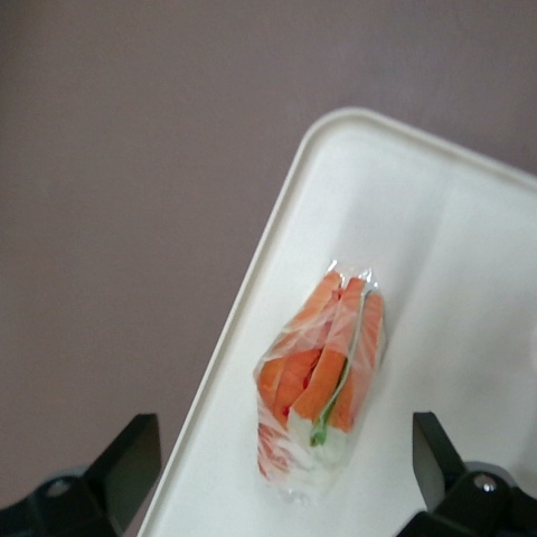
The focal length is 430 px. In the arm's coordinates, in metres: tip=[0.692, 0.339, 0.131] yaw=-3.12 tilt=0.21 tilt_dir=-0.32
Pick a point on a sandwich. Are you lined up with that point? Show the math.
Sandwich: pixel (321, 389)
Going straight down, the gripper lands at: (308, 390)
Gap right in the picture ≈ 0.005 m
Gap up in the picture ≈ 0.000 m
Picture right, in the arm's axes = (cos(yaw), sin(yaw)) = (cos(-3.12), sin(-3.12)) = (-1.000, -0.022)
Picture up, in the arm's axes = (-sin(yaw), cos(yaw)) = (0.022, -1.000)
Move = gap right × picture right + gap up × picture up = 0.005 × (-1.000, -0.022) + 0.000 × (0.022, -1.000) = (-0.005, 0.000) m
Goal = tip + move = (0.692, 0.339) + (-0.005, 0.000) = (0.687, 0.339) m
Distance to move = √((-0.005)² + 0.000²) = 0.005 m
Lined up (within 0.02 m)? 0.005 < 0.02, so yes
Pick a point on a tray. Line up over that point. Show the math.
Tray: pixel (479, 257)
Going straight down, the gripper lands at: (308, 390)
Gap right in the picture ≈ 0.085 m
Gap up in the picture ≈ 0.052 m
Picture right, in the arm's axes = (cos(yaw), sin(yaw)) = (cos(-3.12), sin(-3.12)) = (-1.000, -0.022)
Picture up, in the arm's axes = (-sin(yaw), cos(yaw)) = (0.022, -1.000)
Move = gap right × picture right + gap up × picture up = 0.085 × (-1.000, -0.022) + 0.052 × (0.022, -1.000) = (-0.084, -0.054) m
Goal = tip + move = (0.692, 0.339) + (-0.084, -0.054) = (0.608, 0.285) m
Distance to move = √((-0.084)² + (-0.054)²) = 0.100 m
Lined up to begin with (within 0.02 m)? 0.100 ≥ 0.02, so no
